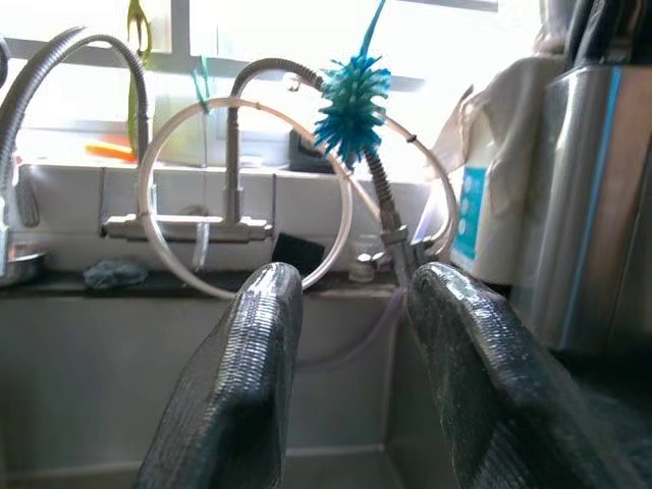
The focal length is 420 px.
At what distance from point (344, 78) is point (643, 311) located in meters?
0.301

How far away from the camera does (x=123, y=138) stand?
20.75 inches

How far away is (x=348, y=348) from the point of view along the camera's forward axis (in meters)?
0.508

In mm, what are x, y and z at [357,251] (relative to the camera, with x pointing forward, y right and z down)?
(506, 35, 9)

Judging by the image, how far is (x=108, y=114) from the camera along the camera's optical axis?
20.90 inches

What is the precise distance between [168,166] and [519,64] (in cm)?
40.7

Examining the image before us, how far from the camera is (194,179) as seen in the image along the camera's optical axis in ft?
1.623

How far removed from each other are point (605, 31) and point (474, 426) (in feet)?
1.183

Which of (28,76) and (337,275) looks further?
(337,275)

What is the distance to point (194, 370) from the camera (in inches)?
2.48

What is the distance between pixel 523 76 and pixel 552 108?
66mm

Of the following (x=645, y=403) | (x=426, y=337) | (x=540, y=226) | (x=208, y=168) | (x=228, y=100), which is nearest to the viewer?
(x=426, y=337)

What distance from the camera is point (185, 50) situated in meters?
0.469

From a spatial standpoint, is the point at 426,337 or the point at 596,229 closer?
the point at 426,337

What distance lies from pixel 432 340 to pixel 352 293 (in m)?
0.398

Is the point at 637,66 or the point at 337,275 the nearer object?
the point at 637,66

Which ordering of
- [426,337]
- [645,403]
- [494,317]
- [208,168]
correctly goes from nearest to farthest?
[494,317], [426,337], [645,403], [208,168]

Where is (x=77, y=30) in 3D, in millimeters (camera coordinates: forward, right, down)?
(328, -206, -176)

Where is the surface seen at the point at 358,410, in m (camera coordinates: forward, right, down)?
(0.534, 0.038, 0.221)

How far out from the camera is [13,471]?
1.509 ft

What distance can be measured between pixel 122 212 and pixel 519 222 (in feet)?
1.428

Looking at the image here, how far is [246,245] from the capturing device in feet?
1.631

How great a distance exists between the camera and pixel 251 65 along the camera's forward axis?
16.42 inches
